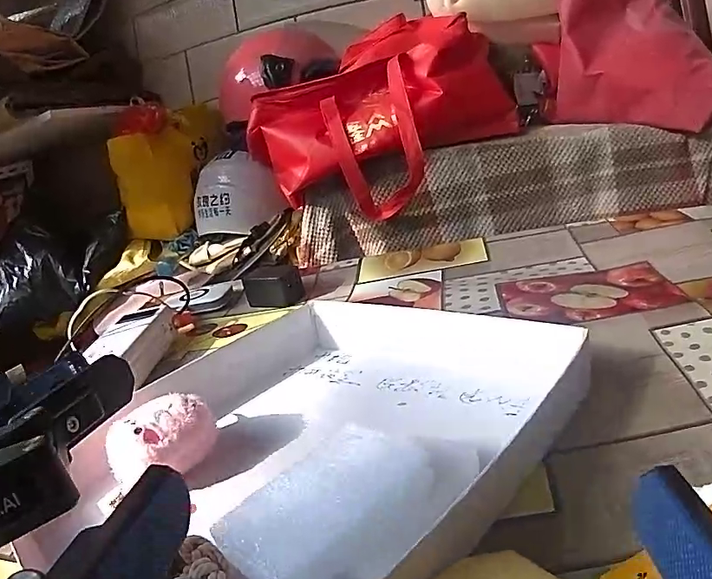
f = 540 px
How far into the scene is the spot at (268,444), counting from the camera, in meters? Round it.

about 0.33 m

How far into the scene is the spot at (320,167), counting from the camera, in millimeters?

about 772 mm

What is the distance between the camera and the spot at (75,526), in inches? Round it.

about 11 in

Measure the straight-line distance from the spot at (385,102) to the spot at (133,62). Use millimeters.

about 752 mm

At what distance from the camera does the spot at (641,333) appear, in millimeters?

about 350 mm

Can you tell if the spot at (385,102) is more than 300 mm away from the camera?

yes

